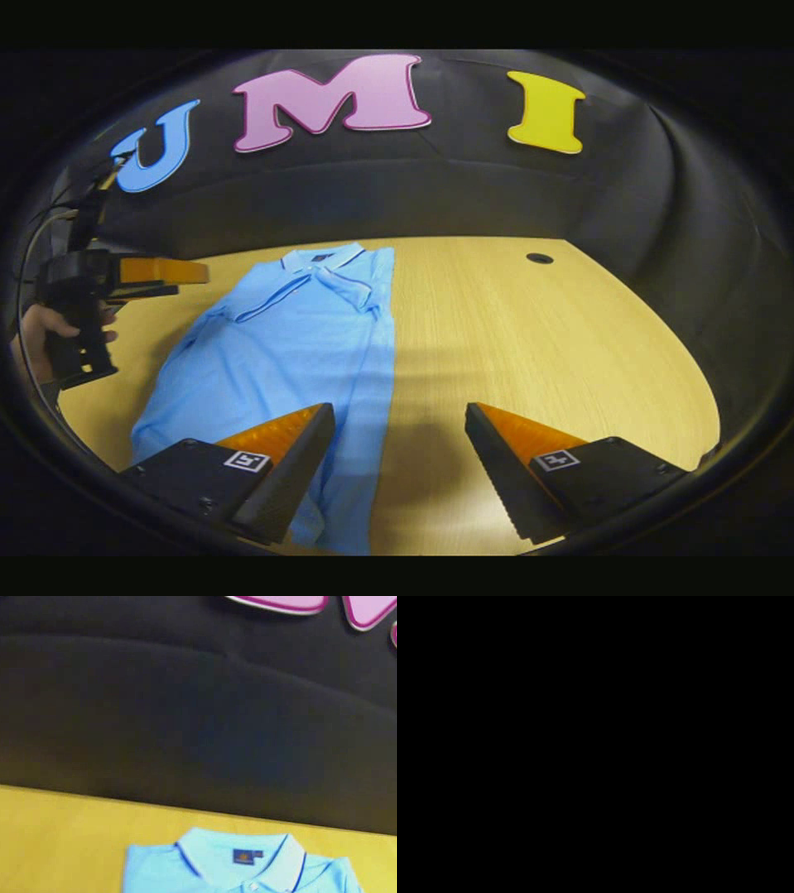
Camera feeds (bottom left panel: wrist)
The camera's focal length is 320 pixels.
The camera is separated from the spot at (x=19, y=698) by 34.7 centimetres.
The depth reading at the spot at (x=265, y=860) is 34.6 centimetres.
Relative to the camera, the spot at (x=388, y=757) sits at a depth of 38.4 centimetres.
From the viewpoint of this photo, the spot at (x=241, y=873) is 31.8 centimetres away.
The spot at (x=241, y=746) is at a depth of 38.5 centimetres.
